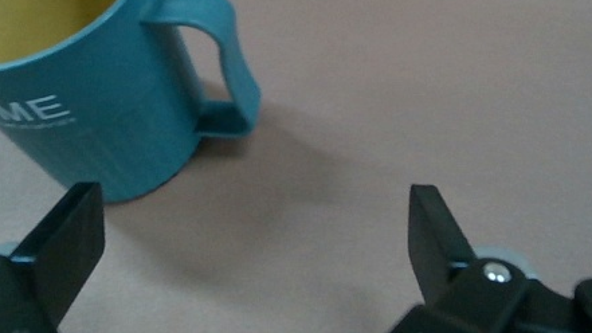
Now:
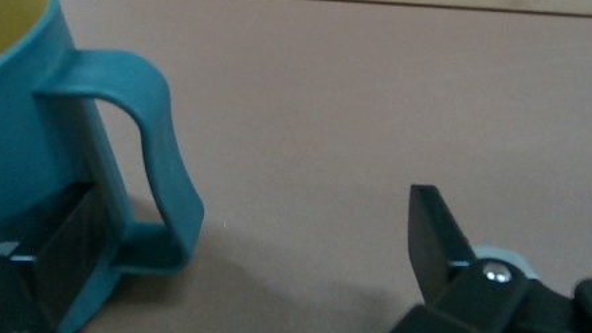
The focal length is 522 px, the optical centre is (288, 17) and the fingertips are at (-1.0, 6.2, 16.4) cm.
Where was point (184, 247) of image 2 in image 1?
[248, 120]
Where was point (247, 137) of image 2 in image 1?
[287, 30]
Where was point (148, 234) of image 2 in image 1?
[219, 109]
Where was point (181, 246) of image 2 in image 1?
[246, 119]
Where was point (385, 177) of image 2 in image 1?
[402, 69]
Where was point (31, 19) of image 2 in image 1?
out of view
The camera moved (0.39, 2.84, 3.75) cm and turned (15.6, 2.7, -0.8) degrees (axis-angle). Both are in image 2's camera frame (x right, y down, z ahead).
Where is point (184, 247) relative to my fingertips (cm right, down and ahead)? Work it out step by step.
In image 1: (248, 120)
Lens distortion: small
Without the rotation = (248, 120) rotated by (-15.6, -2.7, 0.8) degrees = (215, 280)
Parallax in y = 280 - 247 = 33 px
Pixels from centre = 280 - 17 = 263 px
Depth = (focal length * move down - pixels from centre * move ahead) / parallax = (522 * 2.84 - 263 * 3.75) / 33 = (1482.48 - 986.25) / 33 = 496.23 / 33 = 15.0 cm
Right of the camera = (x - centre x) * depth / focal length = (184 - 288) * 15.0 / 522 = -3.0 cm
Down from the camera = (y - centre y) * depth / focal length = (247 - 17) * 15.0 / 522 = 6.6 cm
Offset = (right, down, depth) - fingertips = (-3.0, 6.6, 15.0) - (-1.0, 6.2, 16.4) = (-2.0, 0.4, -1.4) cm
Between the fingers? yes
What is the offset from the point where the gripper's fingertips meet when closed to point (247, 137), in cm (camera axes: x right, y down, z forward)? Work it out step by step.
In image 1: (287, 30)
Lens distortion: small
Without the rotation = (287, 30) rotated by (-15.6, -2.7, 0.8) degrees = (260, 177)
Parallax in y = 177 - 137 = 40 px
Pixels from centre = 177 - 17 = 160 px
Depth = (focal length * move down - pixels from centre * move ahead) / parallax = (522 * 2.84 - 160 * 3.75) / 40 = (1482.48 - 600) / 40 = 882.48 / 40 = 22.1 cm
Right of the camera = (x - centre x) * depth / focal length = (247 - 288) * 22.1 / 522 = -1.7 cm
Down from the camera = (y - centre y) * depth / focal length = (137 - 17) * 22.1 / 522 = 5.1 cm
Offset = (right, down, depth) - fingertips = (-1.7, 5.1, 22.1) - (-1.0, 6.2, 16.4) = (-0.7, -1.1, 5.7) cm
Between the fingers? no
